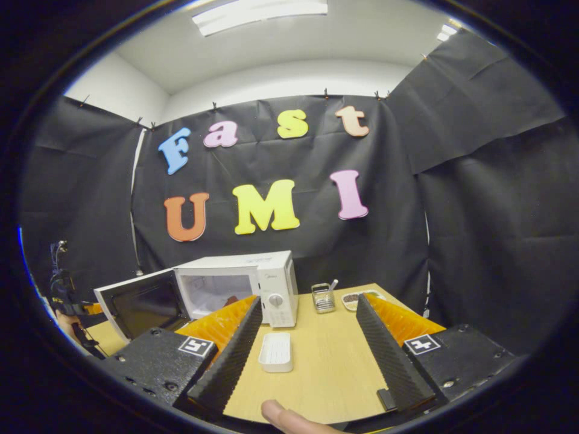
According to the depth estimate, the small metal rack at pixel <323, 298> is 66.3 cm from the camera.
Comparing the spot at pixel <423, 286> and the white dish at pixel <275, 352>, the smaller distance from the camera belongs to the white dish at pixel <275, 352>.
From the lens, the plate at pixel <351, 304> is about 63.8 cm away.
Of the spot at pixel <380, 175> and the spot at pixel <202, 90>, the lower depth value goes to the spot at pixel <380, 175>.
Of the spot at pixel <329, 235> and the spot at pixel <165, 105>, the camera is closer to the spot at pixel <329, 235>.
